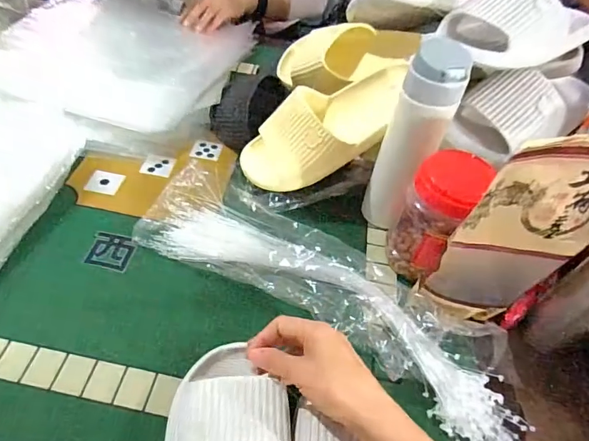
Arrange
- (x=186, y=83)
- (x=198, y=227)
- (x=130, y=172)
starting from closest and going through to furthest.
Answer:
(x=198, y=227), (x=130, y=172), (x=186, y=83)

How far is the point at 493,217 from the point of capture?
0.39 m

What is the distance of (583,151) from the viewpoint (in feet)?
1.13

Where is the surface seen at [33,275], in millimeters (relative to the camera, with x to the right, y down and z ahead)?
(-294, 62, 464)

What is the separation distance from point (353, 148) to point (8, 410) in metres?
0.47

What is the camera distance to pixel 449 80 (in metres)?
0.46

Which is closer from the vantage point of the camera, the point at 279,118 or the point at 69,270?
the point at 69,270

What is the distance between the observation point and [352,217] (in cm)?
61.1

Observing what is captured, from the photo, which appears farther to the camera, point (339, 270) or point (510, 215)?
point (339, 270)

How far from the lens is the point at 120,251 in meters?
0.52

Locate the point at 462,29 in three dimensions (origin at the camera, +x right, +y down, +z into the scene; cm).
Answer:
(20.3, -23.2, 57.3)

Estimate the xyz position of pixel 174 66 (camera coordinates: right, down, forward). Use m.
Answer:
(-0.201, -0.254, 0.735)

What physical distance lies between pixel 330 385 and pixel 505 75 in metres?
0.44

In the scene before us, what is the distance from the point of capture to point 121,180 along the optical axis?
60.7 cm

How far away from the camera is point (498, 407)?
1.314 feet

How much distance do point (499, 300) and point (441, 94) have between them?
224mm

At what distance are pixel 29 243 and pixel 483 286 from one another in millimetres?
501

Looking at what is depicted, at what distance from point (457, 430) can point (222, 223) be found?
1.111 feet

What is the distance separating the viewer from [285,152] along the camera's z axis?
56.7 cm

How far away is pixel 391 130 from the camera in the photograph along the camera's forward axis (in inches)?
20.82

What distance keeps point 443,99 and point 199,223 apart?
30.6 cm

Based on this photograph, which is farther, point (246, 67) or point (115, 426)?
point (246, 67)

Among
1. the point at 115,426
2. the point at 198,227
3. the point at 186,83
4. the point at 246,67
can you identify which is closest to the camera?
the point at 115,426
